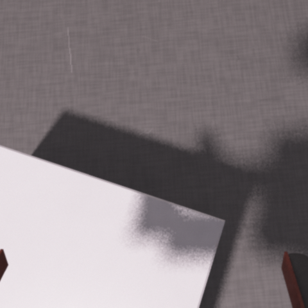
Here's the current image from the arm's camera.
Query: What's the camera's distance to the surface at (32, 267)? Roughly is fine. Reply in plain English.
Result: Measured from the camera, the surface at (32, 267) is 16 cm away.
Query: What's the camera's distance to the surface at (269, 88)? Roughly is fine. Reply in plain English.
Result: Measured from the camera, the surface at (269, 88) is 25 cm away.
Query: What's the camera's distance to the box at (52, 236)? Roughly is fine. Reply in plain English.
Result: Measured from the camera, the box at (52, 236) is 17 cm away.
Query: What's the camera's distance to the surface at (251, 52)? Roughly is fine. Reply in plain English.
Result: Measured from the camera, the surface at (251, 52) is 26 cm away.
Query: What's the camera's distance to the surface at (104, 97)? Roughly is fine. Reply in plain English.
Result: Measured from the camera, the surface at (104, 97) is 26 cm away.
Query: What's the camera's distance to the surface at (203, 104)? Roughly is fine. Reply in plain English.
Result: Measured from the camera, the surface at (203, 104) is 25 cm away.
